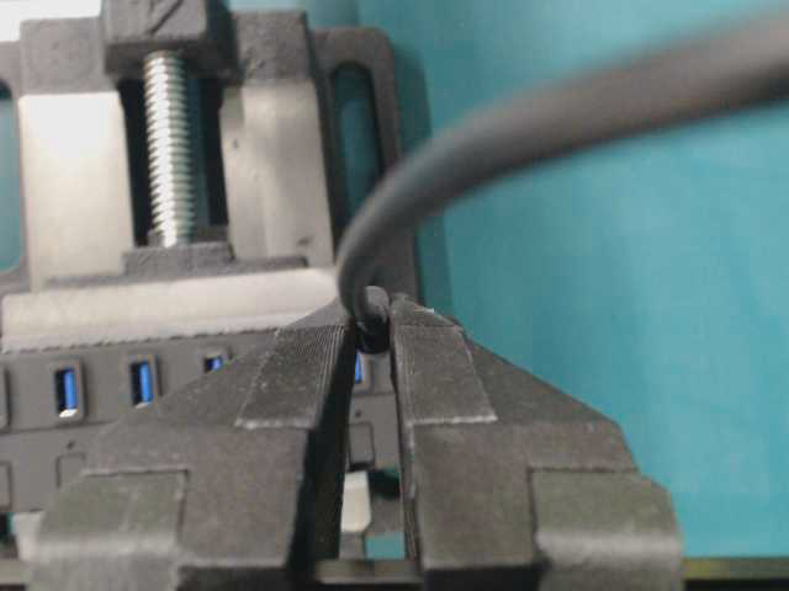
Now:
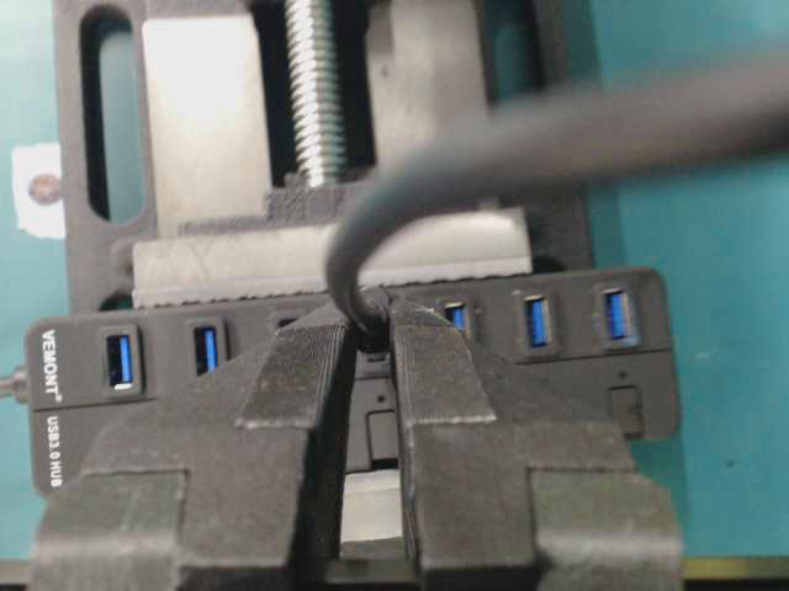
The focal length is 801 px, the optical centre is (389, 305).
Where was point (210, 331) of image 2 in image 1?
[69, 373]
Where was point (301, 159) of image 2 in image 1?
[156, 222]
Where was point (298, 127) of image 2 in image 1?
[154, 194]
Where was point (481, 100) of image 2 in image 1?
[320, 170]
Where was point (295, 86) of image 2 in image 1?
[152, 158]
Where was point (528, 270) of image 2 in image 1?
hidden
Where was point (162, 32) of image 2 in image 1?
[37, 105]
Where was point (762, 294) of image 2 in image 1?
[569, 335]
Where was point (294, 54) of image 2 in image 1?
[151, 131]
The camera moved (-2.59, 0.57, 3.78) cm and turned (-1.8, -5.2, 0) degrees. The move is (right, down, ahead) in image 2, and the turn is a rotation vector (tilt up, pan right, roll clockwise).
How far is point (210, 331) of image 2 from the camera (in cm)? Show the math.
Same point in image 1: (69, 373)
Lens distortion: small
Without the rotation = (69, 373) rotated by (1.8, 5.2, 0) degrees = (151, 346)
Shift in x = 151 - 210 = -59 px
Pixels from centre = 151 - 389 = -238 px
Depth = (focal length * move right - pixels from centre * move ahead) / shift = (801 * (-2.59) - (-238) * 3.78) / (-59) = (-2074.59 - (-899.64)) / (-59) = -1174.95 / (-59) = 19.9 cm
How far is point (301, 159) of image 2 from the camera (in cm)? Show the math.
Same point in image 1: (156, 222)
Lens distortion: small
Without the rotation = (156, 222) rotated by (1.8, 5.2, 0) degrees = (232, 199)
Shift in x = 232 - 301 = -69 px
Pixels from centre = 232 - 389 = -157 px
Depth = (focal length * move right - pixels from centre * move ahead) / shift = (801 * (-2.59) - (-157) * 3.78) / (-69) = (-2074.59 - (-593.46)) / (-69) = -1481.13 / (-69) = 21.5 cm
